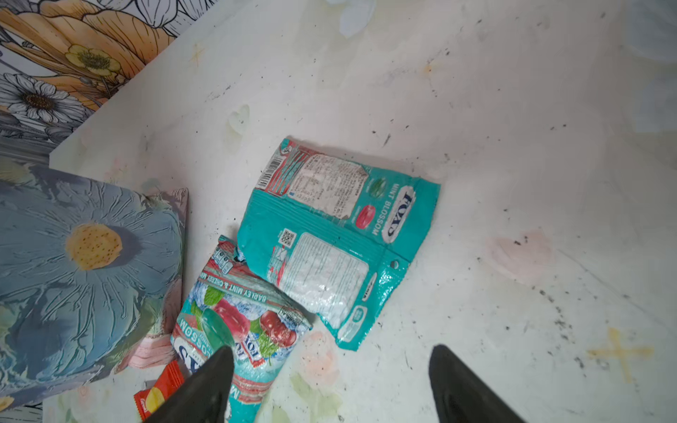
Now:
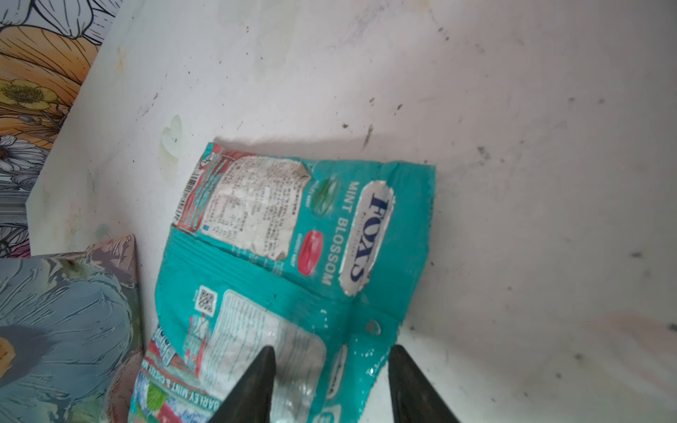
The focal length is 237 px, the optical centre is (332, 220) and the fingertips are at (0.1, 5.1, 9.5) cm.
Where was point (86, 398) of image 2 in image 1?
[153, 295]
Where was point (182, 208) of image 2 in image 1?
[268, 179]
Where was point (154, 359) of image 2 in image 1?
[212, 271]
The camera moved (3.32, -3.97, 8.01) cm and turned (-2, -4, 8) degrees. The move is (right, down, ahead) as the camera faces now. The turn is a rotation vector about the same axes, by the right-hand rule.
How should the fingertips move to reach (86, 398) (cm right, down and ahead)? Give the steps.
Same point in image 1: (153, 295)
Lens distortion: small
With the camera's turn undone = (153, 295) rotated by (2, 4, -8) degrees = (190, 304)
Parallax in x = 190 - 86 = 104 px
Pixels from centre = 190 - 332 = -142 px
Depth = (focal length × move right - pixels from centre × move ahead) / parallax = (237 × 3.32 - (-142) × 8.01) / 104 = (786.84 - (-1137.42)) / 104 = 1924.26 / 104 = 18.5 cm
Right of the camera ≈ -19.3 cm
Down from the camera ≈ 12.9 cm
Offset = (right, down, depth) - fingertips = (-19.3, 12.9, 18.5) - (0.1, 5.1, 9.5) = (-19.4, 7.8, 9.0) cm
Would closing now pinch that exact spot? no
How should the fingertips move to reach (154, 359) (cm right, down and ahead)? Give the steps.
Same point in image 1: (212, 271)
Lens distortion: small
With the camera's turn undone = (212, 271) rotated by (2, 4, -8) degrees = (240, 275)
Parallax in x = 240 - 154 = 86 px
Pixels from centre = 240 - 332 = -92 px
Depth = (focal length × move right - pixels from centre × move ahead) / parallax = (237 × 3.32 - (-92) × 8.01) / 86 = (786.84 - (-736.92)) / 86 = 1523.76 / 86 = 17.7 cm
Right of the camera ≈ -13.3 cm
Down from the camera ≈ 9.6 cm
Offset = (right, down, depth) - fingertips = (-13.3, 9.6, 17.7) - (0.1, 5.1, 9.5) = (-13.4, 4.5, 8.2) cm
Would closing now pinch that exact spot? no
